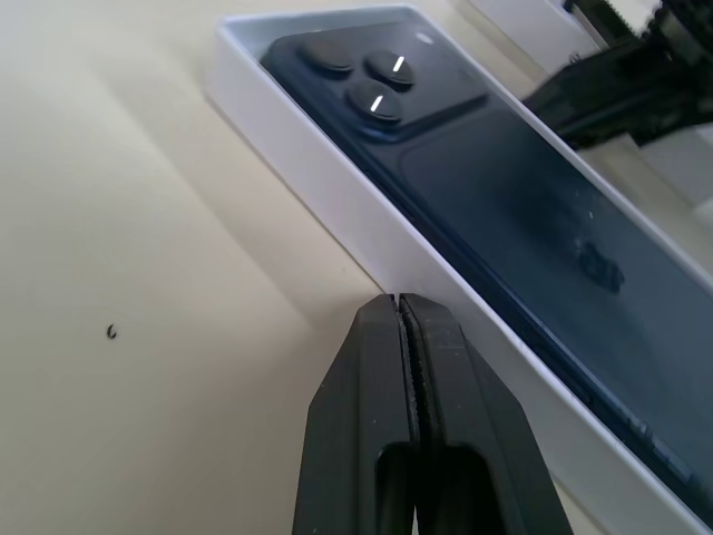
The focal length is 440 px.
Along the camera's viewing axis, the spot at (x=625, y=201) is 14 cm out.
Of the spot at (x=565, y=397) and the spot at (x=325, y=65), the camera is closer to the spot at (x=565, y=397).
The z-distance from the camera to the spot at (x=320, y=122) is 10 cm.
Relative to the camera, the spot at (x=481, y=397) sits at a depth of 6 cm.
